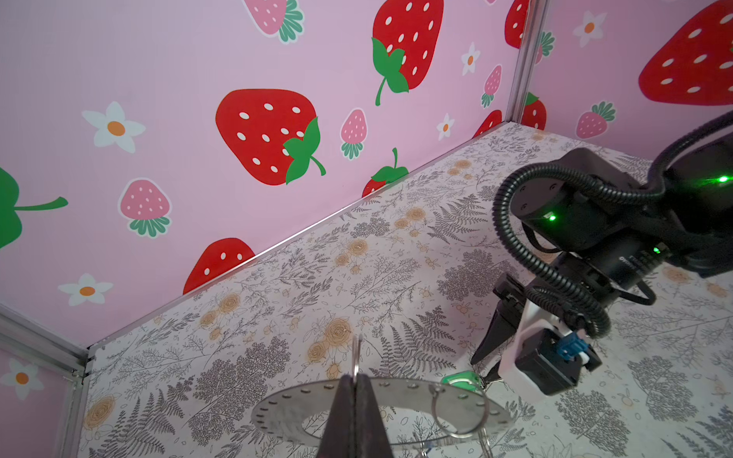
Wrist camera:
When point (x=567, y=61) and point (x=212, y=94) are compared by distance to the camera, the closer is point (x=212, y=94).
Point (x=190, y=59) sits 37.4 cm from the camera.
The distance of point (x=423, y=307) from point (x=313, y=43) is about 45.5 cm.
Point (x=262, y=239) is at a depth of 56.9 cm.
